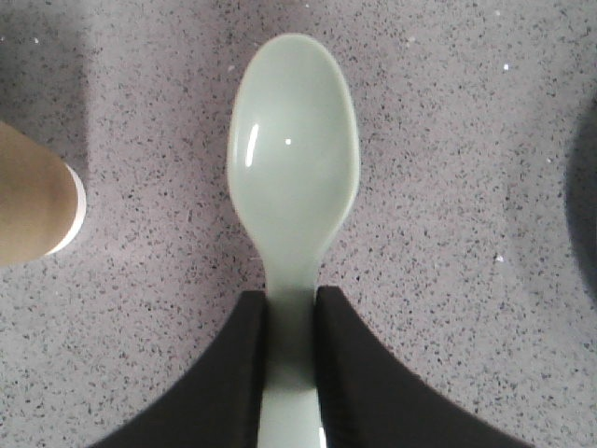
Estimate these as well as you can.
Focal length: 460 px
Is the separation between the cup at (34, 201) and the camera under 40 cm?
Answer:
Yes.
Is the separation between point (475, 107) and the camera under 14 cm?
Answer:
No.
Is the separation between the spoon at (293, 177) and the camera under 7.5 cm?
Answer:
No.
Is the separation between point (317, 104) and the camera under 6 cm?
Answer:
No.
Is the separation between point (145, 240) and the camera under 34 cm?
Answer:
Yes.
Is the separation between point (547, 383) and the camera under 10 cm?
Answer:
No.
